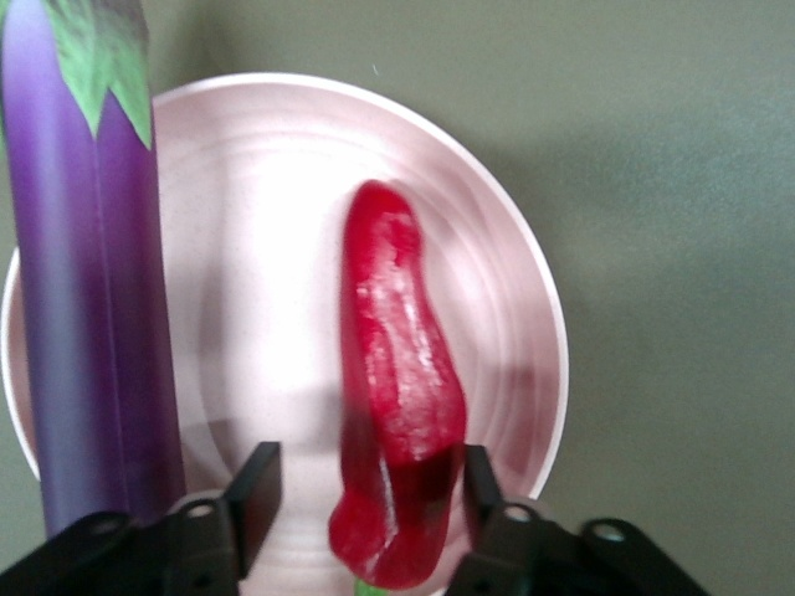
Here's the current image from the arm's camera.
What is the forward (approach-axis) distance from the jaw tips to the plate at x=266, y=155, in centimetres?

1.9 centimetres

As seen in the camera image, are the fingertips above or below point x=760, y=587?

above

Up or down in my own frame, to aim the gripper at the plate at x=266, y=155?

up

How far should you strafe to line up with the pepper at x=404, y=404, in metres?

right 0.011 metres

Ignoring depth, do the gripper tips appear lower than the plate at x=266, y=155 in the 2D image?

yes

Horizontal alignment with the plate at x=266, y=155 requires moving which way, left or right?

left

